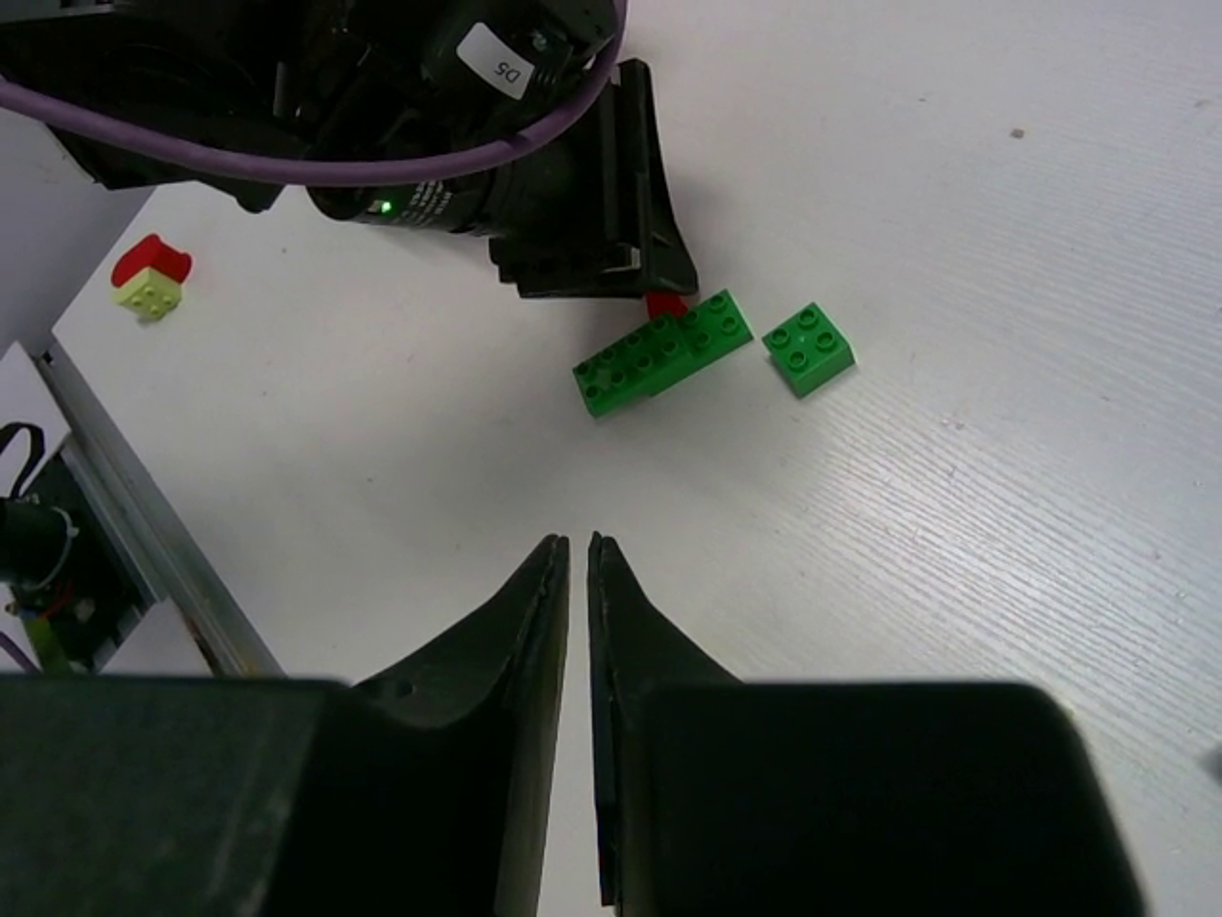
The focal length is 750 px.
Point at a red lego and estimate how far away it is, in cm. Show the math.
Position in the image: (172, 262)
Endpoints: (118, 262), (192, 258)
Span in pixels = sqrt((192 - 118)**2 + (262 - 258)**2) = 74 px
Physical span ~ 6.4 cm
Distance from the camera = focal length * physical span / span in pixels = 750 * 6.4 / 74 = 64.9 cm
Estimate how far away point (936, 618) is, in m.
0.32
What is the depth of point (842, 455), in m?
0.36
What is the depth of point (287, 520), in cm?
50.9
